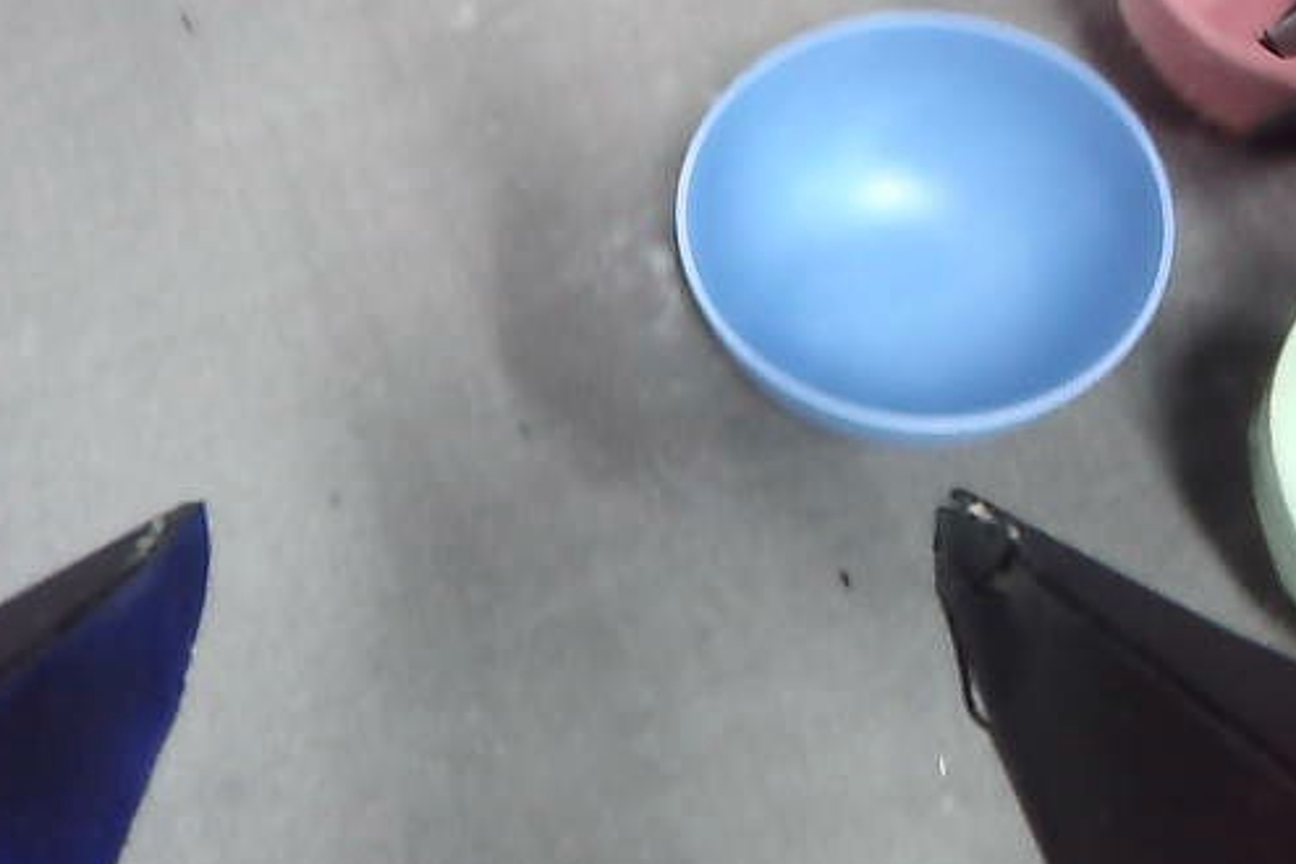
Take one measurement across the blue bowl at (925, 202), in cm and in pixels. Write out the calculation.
Actual size ≈ 15.0 cm
Opposite edges: (676, 227), (1171, 227)
Size in pixels = 1171 − 676 = 495 px
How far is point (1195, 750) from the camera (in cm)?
8.8
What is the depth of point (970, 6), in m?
0.50
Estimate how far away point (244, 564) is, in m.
0.43
